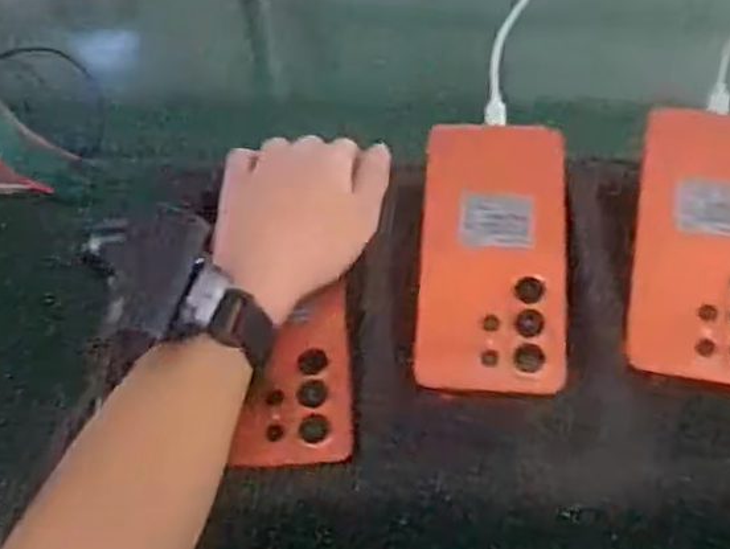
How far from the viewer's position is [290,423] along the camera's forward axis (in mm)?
448

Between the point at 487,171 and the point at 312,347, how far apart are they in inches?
5.73

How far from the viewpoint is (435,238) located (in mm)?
500

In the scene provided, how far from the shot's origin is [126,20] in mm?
1739

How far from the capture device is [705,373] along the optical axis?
0.455m

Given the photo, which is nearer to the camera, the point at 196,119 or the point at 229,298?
the point at 229,298

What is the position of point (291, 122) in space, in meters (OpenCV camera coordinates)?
(-0.141, -0.290, 1.748)

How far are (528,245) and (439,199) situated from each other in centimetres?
5.6

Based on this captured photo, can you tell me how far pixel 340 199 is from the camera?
1.628ft

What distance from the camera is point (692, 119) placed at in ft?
1.725

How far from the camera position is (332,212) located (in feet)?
1.606

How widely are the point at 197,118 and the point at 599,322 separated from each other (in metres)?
1.302

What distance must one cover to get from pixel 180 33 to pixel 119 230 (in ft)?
3.368

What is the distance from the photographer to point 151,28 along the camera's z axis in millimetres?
1746

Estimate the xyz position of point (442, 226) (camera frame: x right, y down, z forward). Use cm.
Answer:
(4.3, -2.6, 50.4)

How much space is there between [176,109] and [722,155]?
1.276 m

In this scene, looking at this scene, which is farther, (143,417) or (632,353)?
(632,353)

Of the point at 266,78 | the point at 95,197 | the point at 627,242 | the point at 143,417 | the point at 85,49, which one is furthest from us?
the point at 266,78

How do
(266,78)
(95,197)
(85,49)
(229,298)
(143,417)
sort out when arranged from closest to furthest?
(143,417), (229,298), (95,197), (85,49), (266,78)

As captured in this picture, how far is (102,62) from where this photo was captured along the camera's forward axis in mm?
1575

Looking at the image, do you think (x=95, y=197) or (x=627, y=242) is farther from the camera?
(x=95, y=197)

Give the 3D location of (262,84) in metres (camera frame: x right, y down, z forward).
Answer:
(-0.193, -0.355, 1.711)
